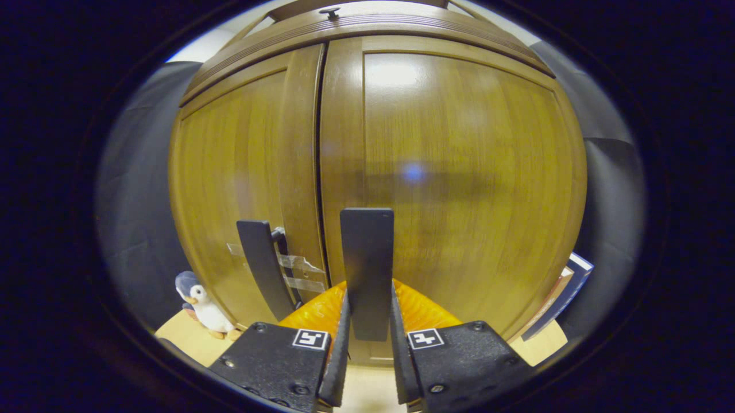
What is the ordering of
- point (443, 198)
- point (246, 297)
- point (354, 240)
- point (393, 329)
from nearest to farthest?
point (393, 329)
point (354, 240)
point (443, 198)
point (246, 297)

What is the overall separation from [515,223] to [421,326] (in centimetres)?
12.6

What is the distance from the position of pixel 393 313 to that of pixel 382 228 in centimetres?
5.9

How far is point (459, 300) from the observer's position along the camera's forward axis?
0.155 m

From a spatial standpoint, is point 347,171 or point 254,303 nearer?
point 347,171

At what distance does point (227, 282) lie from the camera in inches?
7.35

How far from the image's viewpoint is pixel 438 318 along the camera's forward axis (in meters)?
0.081

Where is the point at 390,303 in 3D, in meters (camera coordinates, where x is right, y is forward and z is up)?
(0.015, 0.110, -0.071)

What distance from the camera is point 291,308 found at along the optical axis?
0.427 ft

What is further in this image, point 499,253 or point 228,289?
point 228,289

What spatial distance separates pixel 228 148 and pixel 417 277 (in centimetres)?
22.7

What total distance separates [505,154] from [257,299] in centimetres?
32.2

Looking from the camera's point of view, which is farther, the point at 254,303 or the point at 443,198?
the point at 254,303

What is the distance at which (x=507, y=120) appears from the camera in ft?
0.336

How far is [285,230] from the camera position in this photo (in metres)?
0.146

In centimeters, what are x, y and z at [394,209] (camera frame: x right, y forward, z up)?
(1.9, 13.7, 0.1)

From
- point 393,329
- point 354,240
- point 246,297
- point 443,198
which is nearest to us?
point 393,329

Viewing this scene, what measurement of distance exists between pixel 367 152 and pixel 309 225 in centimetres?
7.8

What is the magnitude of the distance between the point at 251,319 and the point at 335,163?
31.3 centimetres

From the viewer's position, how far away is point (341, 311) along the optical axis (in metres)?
0.097

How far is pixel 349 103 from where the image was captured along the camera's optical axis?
0.117m

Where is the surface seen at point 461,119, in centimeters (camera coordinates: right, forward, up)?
(6.9, 11.1, 7.8)

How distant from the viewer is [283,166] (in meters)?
0.132
